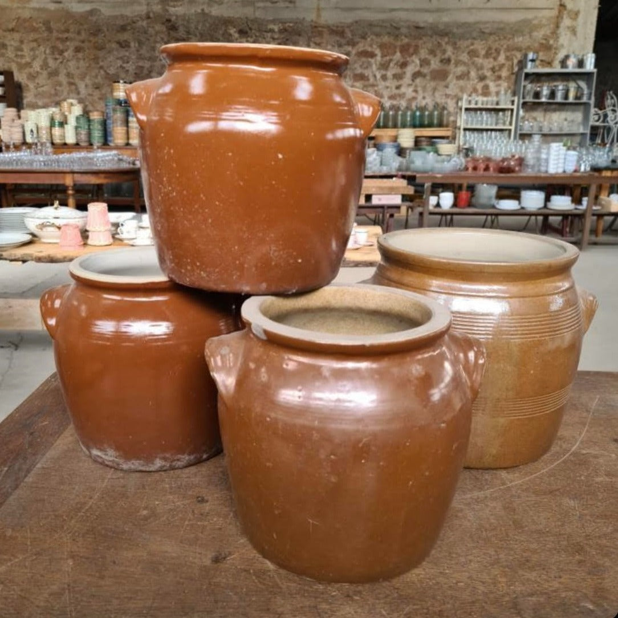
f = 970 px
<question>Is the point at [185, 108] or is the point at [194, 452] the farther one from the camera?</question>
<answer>the point at [194, 452]</answer>
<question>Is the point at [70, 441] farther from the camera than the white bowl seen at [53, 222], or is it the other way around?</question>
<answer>the white bowl seen at [53, 222]</answer>
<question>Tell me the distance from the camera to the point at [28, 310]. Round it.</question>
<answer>approximately 13 feet</answer>
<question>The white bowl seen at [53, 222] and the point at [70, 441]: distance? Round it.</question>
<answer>approximately 7 feet</answer>
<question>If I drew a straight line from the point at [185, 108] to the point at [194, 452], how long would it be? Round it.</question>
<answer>approximately 2 feet</answer>
